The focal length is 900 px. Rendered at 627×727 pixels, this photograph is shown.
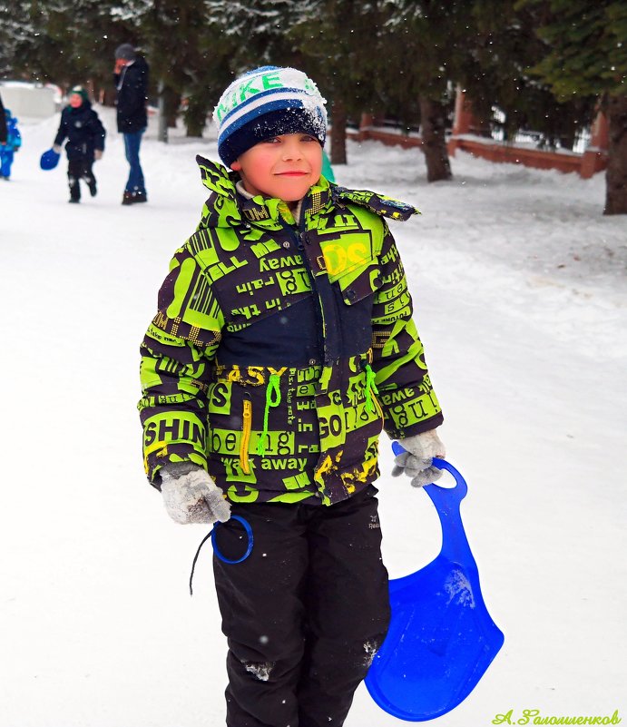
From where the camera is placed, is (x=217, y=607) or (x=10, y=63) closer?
(x=217, y=607)

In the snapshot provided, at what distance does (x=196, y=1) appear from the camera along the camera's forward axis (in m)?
17.7

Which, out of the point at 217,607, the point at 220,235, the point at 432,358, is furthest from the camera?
the point at 432,358

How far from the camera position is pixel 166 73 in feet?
65.7

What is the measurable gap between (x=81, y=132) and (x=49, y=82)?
22267 millimetres

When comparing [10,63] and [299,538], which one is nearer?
[299,538]

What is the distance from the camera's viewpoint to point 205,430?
202cm

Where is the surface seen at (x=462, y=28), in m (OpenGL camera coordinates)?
(1.78, 4.01, -10.74)

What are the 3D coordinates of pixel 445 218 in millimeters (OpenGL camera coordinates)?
(1769, 1939, -11969)

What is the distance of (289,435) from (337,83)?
1398 cm

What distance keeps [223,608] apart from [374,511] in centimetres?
42

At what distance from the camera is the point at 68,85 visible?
3191 centimetres

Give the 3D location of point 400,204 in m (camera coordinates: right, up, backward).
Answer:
(0.21, 0.38, -2.15)

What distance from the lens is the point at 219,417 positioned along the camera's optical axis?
202 centimetres

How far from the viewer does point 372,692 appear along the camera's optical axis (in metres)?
2.21

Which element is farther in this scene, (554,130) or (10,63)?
(10,63)

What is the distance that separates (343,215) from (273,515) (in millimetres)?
707

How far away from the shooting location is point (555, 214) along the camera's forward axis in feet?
39.7

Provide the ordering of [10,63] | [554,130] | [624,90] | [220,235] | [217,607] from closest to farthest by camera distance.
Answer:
[220,235] → [217,607] → [624,90] → [554,130] → [10,63]

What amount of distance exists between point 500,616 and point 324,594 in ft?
3.60

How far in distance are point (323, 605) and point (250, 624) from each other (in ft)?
0.60

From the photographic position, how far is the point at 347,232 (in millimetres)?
2062

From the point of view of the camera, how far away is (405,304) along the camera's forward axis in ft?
7.30
